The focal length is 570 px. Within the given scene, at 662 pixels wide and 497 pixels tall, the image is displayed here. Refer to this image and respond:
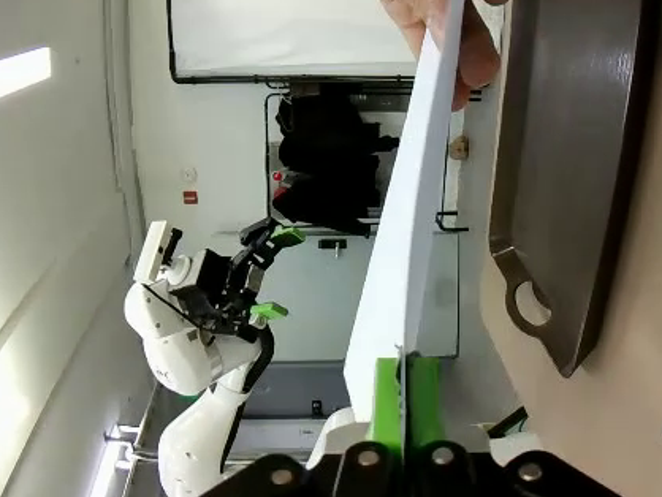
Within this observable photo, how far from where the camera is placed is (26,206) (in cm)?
270.8

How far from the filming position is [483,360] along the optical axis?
387.7 centimetres

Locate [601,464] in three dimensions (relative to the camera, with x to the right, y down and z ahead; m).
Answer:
(0.245, 0.206, 0.464)

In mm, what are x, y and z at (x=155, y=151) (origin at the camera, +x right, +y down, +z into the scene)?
(-1355, -729, 4216)

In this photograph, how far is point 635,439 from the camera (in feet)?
1.333

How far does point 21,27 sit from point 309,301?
3045mm

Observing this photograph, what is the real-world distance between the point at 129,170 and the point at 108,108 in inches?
21.26

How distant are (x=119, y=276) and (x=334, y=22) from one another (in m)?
2.355

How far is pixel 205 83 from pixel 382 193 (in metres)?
1.560

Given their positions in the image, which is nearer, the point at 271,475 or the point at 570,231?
the point at 271,475

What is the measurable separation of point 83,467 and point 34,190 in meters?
1.686

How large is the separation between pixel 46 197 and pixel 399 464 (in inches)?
128.63

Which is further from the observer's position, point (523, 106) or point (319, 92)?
point (319, 92)

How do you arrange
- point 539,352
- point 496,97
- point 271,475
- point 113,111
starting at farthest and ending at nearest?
point 113,111
point 496,97
point 539,352
point 271,475

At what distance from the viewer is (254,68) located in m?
3.738

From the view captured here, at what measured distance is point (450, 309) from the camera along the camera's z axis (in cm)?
461.5

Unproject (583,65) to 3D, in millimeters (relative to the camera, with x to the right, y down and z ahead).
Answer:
(234, -172, 479)

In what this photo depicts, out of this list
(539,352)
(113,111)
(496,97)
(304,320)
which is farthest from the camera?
(304,320)

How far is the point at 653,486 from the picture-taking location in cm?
37.2

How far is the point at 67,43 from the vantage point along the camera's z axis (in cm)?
303.3

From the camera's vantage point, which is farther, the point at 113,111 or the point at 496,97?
the point at 113,111

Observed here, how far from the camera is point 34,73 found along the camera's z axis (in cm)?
268.3

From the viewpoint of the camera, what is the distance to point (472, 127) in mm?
4032
